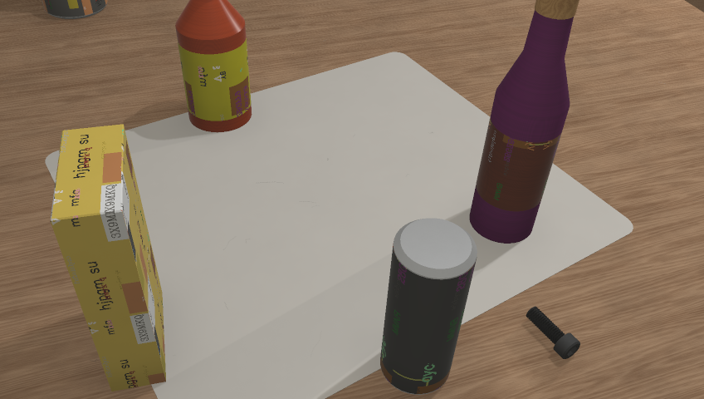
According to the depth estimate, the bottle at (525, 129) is 53 centimetres from the camera.
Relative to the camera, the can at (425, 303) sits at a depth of 42 centimetres.
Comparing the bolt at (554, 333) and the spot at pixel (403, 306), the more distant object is the bolt at (554, 333).
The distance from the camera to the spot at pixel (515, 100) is 52 centimetres.
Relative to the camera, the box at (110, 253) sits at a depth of 39 centimetres.
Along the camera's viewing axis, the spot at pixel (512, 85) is 52 centimetres out.
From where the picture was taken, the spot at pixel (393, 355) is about 47 centimetres away.
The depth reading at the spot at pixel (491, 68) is 85 centimetres.
